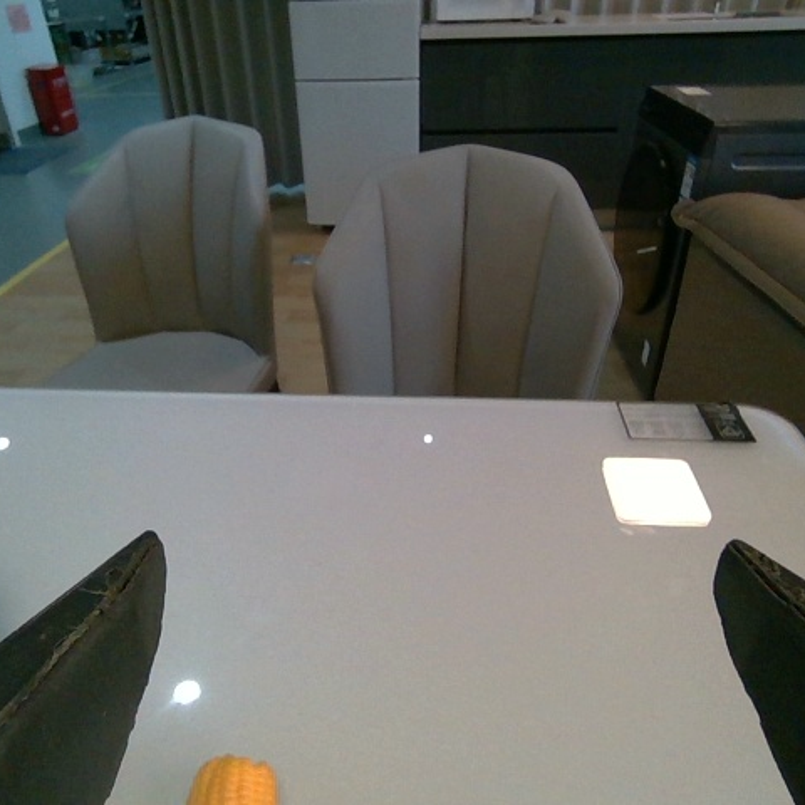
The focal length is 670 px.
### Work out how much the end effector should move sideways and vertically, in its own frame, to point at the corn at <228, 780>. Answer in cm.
Move 9.6 cm to the left and 29.8 cm down.

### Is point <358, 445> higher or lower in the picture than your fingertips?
Point <358, 445> is higher in the picture.

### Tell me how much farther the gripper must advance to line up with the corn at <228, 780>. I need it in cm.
I'd say 14.3 cm.

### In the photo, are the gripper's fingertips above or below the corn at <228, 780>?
The gripper's fingertips appear above the corn at <228, 780> in the photo.

